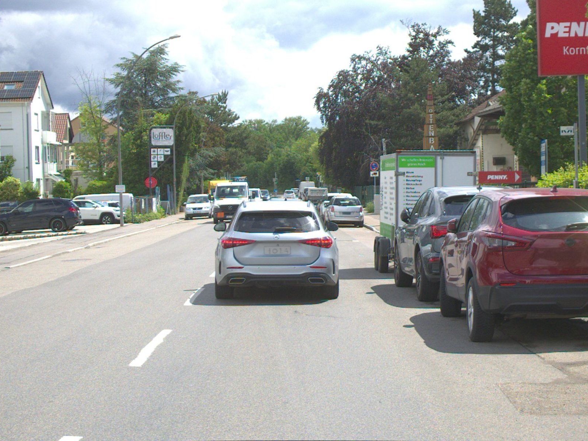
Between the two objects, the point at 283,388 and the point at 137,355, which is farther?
the point at 137,355

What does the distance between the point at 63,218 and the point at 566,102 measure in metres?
29.7

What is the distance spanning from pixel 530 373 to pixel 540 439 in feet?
9.97

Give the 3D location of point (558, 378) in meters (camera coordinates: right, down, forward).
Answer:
(2.28, 1.36, 10.87)

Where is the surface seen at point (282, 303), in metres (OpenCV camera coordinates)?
(-0.17, 1.19, 18.19)

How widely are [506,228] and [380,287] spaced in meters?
8.67

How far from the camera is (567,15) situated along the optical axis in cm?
2964

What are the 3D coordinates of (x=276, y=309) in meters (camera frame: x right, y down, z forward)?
(-0.25, 1.21, 17.27)

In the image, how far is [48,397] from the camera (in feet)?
32.4

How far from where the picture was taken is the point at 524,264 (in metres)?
12.4

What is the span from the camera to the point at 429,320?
51.9 ft

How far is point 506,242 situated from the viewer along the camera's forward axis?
12.6 m

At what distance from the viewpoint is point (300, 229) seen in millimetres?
17335

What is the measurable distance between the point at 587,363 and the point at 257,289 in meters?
6.55

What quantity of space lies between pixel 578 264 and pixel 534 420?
4.00 metres

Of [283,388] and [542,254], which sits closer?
[283,388]

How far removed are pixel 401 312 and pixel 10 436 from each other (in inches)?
366

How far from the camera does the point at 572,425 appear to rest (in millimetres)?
8717

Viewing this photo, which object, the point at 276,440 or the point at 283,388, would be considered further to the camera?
the point at 283,388

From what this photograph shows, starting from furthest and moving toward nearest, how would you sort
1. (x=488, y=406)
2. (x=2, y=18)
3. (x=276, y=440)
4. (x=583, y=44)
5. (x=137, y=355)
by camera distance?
1. (x=2, y=18)
2. (x=583, y=44)
3. (x=137, y=355)
4. (x=488, y=406)
5. (x=276, y=440)

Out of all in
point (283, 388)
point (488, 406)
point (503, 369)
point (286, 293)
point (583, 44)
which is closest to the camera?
point (488, 406)

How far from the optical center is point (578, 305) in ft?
40.3

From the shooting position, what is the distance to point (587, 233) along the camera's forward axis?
12.4 m
